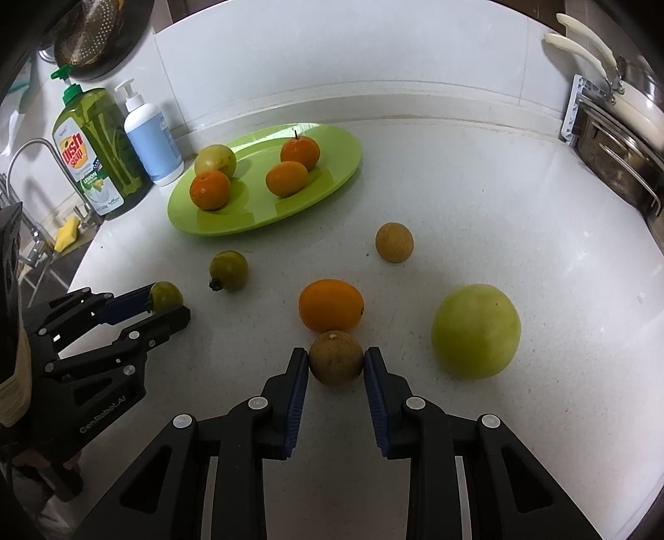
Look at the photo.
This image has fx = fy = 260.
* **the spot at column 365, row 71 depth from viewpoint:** 0.277 m
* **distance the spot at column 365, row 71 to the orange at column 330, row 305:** 0.360 m
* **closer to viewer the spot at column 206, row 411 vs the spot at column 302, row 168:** the spot at column 206, row 411
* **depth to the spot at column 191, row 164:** 0.332 m
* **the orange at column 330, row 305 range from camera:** 0.132 m
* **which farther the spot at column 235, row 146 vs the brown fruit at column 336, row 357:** the spot at column 235, row 146
